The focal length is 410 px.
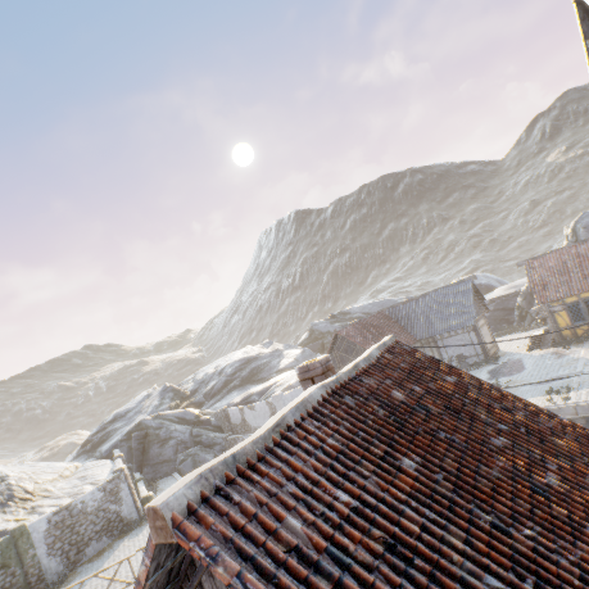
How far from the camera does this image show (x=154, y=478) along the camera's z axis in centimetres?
3032

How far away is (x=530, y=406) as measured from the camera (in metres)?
8.72

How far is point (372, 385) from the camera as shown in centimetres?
704

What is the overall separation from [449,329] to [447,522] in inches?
1097

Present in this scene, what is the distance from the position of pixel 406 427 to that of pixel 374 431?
748 mm

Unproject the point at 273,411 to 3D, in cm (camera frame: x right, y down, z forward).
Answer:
(-158, 859, 2924)

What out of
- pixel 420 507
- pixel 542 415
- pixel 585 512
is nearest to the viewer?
pixel 420 507

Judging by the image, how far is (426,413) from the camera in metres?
6.69

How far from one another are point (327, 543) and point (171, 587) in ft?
5.98

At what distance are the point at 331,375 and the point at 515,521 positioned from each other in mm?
3540

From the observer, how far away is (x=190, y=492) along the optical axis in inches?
136

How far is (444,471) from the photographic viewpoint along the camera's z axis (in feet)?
17.4

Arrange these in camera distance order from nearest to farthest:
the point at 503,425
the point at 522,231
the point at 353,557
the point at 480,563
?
the point at 353,557 < the point at 480,563 < the point at 503,425 < the point at 522,231

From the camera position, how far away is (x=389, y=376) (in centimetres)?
769

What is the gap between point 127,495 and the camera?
21.8m

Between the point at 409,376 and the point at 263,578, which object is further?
the point at 409,376

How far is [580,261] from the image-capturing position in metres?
27.8

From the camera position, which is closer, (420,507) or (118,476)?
(420,507)

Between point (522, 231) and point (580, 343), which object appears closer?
point (580, 343)

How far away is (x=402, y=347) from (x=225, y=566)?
7.34m

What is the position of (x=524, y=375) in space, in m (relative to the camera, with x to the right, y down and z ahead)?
(12.89, 4.71, 24.17)

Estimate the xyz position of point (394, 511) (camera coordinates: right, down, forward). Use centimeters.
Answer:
(104, 230, 427)

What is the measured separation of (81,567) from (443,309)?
92.1 ft
